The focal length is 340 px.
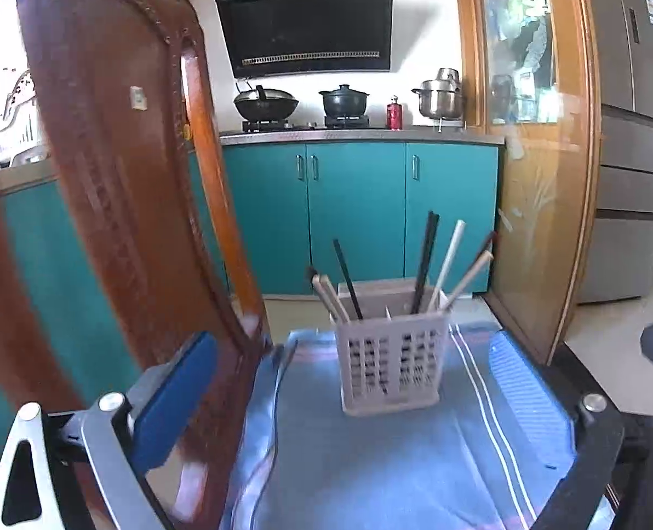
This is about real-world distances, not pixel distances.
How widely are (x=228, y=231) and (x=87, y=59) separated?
1.025 feet

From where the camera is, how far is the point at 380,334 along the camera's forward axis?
0.382m

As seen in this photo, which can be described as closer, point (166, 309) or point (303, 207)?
point (166, 309)

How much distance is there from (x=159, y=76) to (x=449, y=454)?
1.783ft

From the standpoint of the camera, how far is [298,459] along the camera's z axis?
356 mm

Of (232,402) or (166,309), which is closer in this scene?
(166,309)

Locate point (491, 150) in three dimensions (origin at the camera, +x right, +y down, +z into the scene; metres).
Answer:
(0.715, -0.495, 1.278)

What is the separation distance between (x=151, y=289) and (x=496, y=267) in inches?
59.52

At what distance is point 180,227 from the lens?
1.064 ft

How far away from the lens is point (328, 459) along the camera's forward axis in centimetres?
35.9

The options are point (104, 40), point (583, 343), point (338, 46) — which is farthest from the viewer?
point (338, 46)

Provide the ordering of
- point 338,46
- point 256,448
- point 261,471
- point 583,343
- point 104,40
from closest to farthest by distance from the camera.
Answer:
point 104,40 → point 261,471 → point 256,448 → point 583,343 → point 338,46

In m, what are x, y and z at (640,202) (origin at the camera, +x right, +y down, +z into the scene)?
(1.553, -0.271, 1.099)

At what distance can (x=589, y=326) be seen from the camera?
46.46 inches

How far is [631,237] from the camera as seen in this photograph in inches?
45.09

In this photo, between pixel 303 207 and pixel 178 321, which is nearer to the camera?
pixel 178 321

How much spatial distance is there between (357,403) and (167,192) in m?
0.351

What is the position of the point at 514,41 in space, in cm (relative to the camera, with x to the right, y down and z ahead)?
(78.0, -93.2, 101.9)

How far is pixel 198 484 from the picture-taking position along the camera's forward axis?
23.3 centimetres

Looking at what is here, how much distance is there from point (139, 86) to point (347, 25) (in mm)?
1581

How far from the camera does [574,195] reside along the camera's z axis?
2.561ft

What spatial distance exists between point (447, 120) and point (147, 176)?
69.90 inches

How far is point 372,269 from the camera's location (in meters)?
1.530
